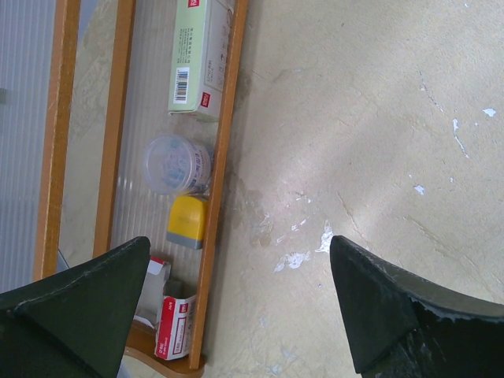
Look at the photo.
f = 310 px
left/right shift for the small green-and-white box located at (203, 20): Left: 3.6 cm.
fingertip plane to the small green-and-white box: 21.0 cm.
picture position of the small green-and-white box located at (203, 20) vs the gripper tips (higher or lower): Higher.
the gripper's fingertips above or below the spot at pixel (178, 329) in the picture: Above.
